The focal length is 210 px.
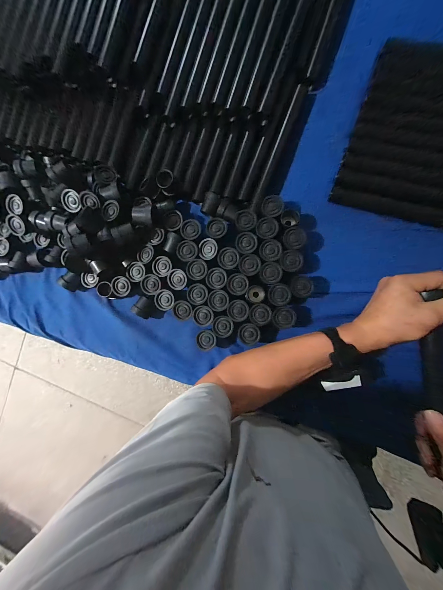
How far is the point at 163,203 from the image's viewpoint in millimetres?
365

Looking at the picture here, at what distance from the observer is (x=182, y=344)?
15.19 inches

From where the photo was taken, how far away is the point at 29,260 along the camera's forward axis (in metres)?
0.420

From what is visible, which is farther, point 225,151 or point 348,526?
point 225,151

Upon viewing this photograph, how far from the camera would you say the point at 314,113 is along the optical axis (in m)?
0.357

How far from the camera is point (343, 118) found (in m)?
0.343

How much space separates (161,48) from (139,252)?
1.134ft

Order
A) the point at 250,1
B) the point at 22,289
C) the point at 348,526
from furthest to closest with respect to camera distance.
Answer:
1. the point at 22,289
2. the point at 250,1
3. the point at 348,526

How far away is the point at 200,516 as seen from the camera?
0.132m

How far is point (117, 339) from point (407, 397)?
0.487 metres

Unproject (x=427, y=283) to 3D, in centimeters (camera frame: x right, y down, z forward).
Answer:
(25.3, -1.5, 25.8)

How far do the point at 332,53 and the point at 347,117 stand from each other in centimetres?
11.8

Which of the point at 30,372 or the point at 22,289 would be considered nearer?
the point at 22,289

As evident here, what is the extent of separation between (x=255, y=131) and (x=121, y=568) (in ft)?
1.599

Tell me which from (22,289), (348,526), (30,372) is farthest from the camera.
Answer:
(30,372)

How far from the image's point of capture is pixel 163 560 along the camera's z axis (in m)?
0.106

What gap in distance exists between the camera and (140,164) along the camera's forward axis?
0.379 m

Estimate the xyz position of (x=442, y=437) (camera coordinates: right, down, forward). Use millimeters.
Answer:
(267, 172, 255)

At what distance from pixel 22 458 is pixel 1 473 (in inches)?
7.54

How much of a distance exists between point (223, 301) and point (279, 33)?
1.431 feet

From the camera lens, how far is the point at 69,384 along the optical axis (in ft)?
4.097

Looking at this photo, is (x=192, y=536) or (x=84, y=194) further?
(x=84, y=194)

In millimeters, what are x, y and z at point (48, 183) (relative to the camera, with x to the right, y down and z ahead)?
(-310, -199, 377)
